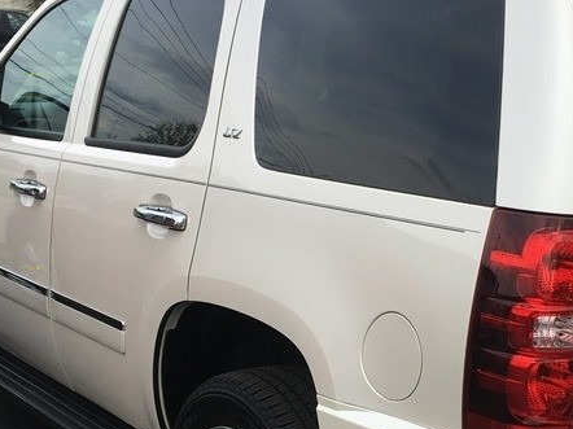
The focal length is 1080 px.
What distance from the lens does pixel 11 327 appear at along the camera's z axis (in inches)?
169

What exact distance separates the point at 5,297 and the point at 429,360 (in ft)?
7.89

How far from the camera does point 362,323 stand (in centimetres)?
239

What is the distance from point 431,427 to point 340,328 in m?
0.33

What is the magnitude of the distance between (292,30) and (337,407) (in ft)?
3.42

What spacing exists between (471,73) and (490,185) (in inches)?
11.4

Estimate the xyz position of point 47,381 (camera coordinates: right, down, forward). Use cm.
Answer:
(-89, 63, 420)

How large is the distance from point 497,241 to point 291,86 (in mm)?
897

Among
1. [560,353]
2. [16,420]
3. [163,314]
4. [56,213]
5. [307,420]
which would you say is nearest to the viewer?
[560,353]

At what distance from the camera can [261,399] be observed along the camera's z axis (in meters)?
2.70

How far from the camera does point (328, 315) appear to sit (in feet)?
8.11

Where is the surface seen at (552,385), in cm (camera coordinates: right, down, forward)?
(53, 34, 212)

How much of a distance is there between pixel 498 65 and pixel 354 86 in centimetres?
46

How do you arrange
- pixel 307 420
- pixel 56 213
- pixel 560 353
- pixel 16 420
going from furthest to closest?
1. pixel 16 420
2. pixel 56 213
3. pixel 307 420
4. pixel 560 353

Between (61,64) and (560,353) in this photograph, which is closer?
(560,353)

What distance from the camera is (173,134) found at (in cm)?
328

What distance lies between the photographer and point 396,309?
90.7 inches

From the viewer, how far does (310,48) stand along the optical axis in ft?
9.31

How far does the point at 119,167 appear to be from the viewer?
11.3 ft

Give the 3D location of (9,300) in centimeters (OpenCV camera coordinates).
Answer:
(-102, 33, 420)

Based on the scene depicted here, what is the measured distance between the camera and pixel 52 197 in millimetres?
3798

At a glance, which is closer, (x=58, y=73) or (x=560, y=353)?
(x=560, y=353)

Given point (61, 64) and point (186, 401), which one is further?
point (61, 64)
